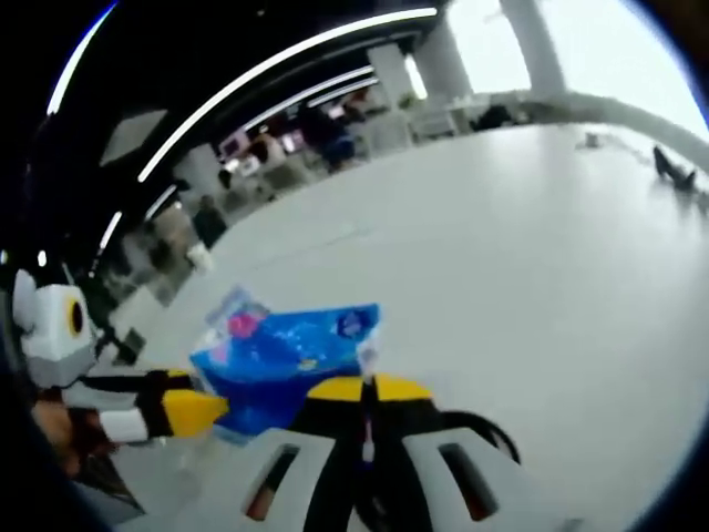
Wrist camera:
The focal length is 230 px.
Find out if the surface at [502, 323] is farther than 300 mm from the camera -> No
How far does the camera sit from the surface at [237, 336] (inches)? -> 6.3
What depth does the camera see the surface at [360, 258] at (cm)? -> 36.0
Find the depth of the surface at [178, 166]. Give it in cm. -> 394.5
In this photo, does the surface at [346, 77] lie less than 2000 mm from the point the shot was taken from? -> No
